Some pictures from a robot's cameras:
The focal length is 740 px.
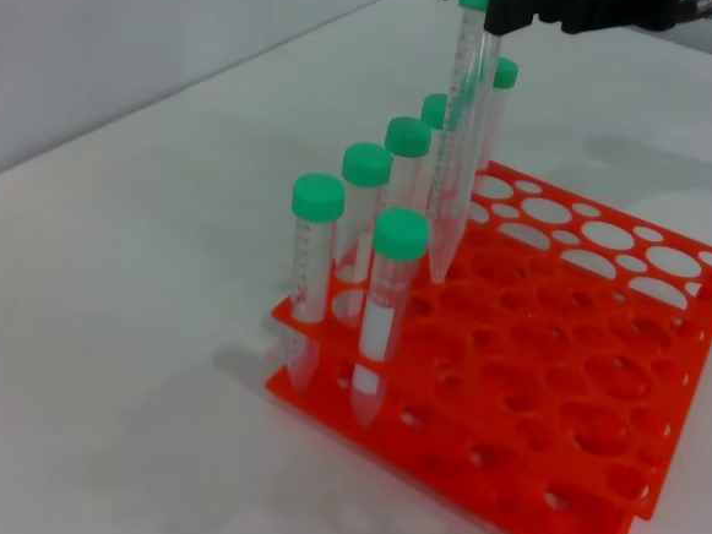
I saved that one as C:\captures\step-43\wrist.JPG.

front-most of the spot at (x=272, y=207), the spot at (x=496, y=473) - The spot at (x=496, y=473)
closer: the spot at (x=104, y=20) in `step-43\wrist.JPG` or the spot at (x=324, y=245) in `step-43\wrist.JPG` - The spot at (x=324, y=245) in `step-43\wrist.JPG`
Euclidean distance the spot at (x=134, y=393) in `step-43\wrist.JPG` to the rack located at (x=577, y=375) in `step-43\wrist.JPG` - 19 centimeters
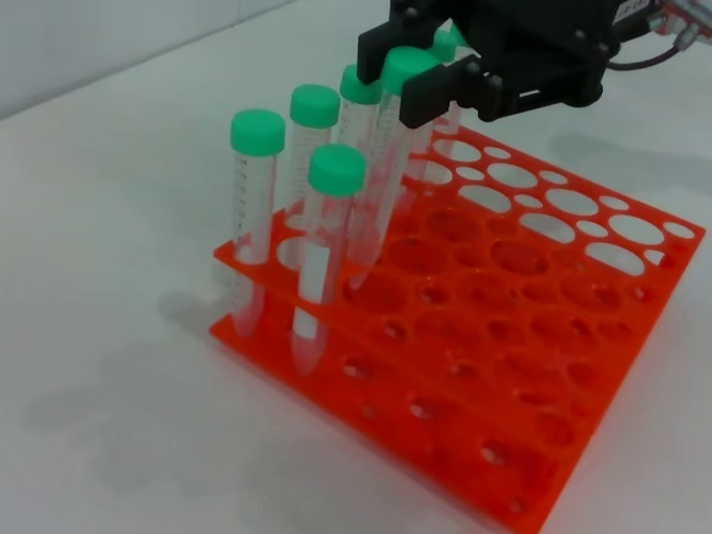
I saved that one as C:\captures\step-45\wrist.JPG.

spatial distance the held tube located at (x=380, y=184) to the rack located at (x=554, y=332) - 10 centimeters
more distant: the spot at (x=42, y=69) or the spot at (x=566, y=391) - The spot at (x=42, y=69)
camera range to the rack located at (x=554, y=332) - 32 centimeters
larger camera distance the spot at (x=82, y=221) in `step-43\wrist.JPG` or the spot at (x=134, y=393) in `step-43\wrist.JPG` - The spot at (x=82, y=221) in `step-43\wrist.JPG`
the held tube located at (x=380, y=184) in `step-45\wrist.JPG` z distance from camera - 31 centimeters
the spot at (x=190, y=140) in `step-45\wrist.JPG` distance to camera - 46 centimeters
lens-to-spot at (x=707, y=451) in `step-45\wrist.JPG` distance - 33 centimeters
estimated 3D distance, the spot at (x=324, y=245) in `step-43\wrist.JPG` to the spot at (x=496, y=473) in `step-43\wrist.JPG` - 12 centimeters
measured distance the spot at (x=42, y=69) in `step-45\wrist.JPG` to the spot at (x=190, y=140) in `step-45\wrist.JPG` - 11 centimeters
